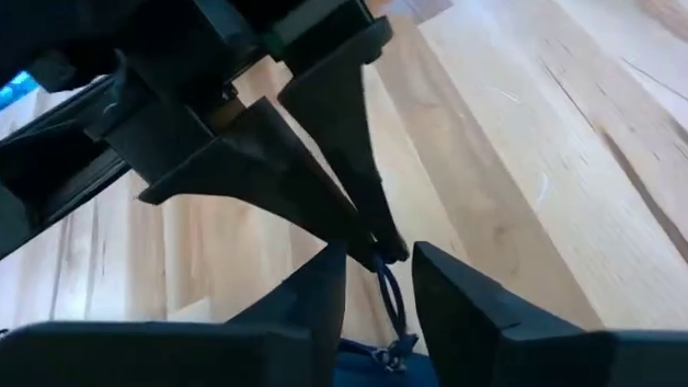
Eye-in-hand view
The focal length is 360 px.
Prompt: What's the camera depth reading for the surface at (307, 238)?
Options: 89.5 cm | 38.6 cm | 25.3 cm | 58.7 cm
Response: 25.3 cm

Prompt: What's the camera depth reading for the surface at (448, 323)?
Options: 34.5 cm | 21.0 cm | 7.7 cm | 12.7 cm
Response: 7.7 cm

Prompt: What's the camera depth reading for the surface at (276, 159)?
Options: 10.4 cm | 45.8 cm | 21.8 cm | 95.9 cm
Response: 10.4 cm

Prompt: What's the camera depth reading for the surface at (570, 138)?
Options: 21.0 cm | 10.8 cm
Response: 21.0 cm

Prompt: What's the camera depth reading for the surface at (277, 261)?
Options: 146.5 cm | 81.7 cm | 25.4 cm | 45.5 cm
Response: 25.4 cm

